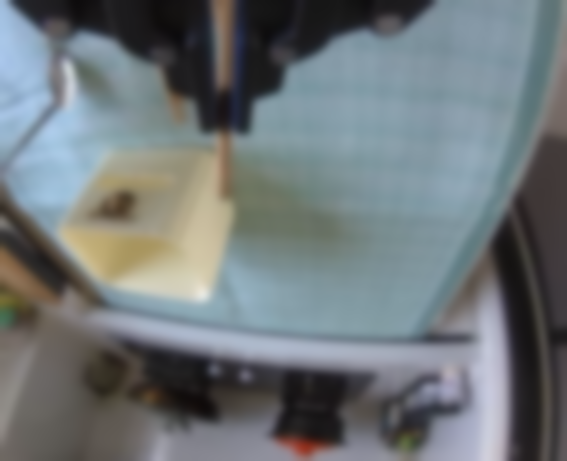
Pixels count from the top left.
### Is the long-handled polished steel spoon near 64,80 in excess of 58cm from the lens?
No.

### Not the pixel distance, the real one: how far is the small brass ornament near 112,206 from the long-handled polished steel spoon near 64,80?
About 14.6cm.

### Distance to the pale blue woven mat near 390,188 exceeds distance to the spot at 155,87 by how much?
About 7.6cm.

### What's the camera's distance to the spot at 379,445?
About 102.4cm.

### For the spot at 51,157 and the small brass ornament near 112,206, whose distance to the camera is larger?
The spot at 51,157.

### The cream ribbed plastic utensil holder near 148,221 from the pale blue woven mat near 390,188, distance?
About 25.9cm.

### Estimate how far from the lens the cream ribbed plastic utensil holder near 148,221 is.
About 29.0cm.

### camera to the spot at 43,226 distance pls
About 55.1cm.

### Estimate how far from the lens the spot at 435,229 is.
About 41.4cm.

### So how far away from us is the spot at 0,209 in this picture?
About 53.3cm.

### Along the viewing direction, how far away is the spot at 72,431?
About 96.2cm.

